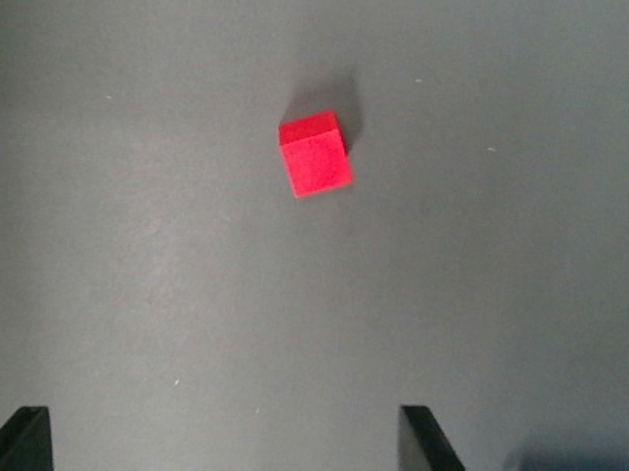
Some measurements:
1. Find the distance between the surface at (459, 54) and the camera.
The distance from the camera to the surface at (459, 54) is 36.4 cm.
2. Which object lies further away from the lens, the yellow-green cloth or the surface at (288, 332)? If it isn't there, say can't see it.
can't see it
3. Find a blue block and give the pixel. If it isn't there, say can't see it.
can't see it
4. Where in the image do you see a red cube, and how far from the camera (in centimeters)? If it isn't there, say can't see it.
(312, 155), 34.2 cm
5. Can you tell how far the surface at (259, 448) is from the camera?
The camera sees the surface at (259, 448) at a depth of 50.0 cm.
